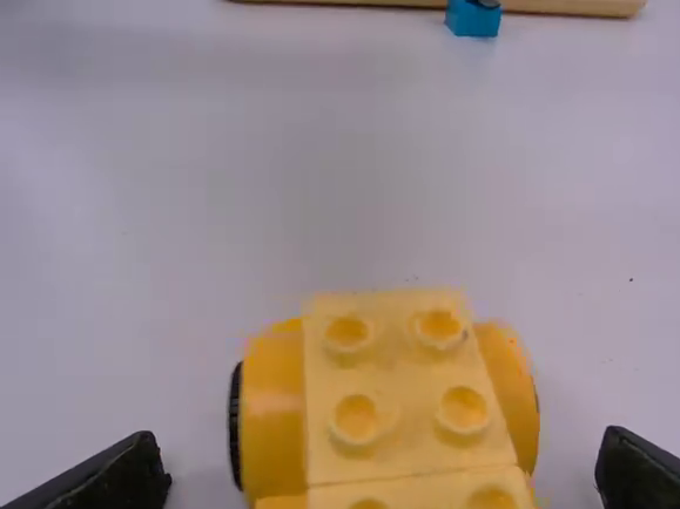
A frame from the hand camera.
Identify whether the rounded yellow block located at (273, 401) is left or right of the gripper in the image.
left
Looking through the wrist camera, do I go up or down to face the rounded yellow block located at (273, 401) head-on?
up
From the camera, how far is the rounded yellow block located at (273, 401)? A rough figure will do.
3 inches
